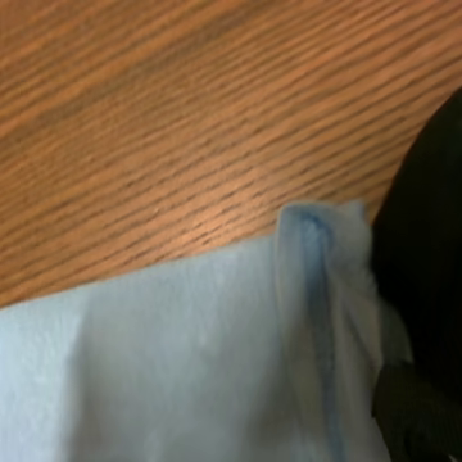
**The blue cloth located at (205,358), left or right of the fingertips, and how much, in mm? Digits only. Use signs: + is right.**
8

**Report the depth value at the blue cloth. (in mm) Digits only.**
129

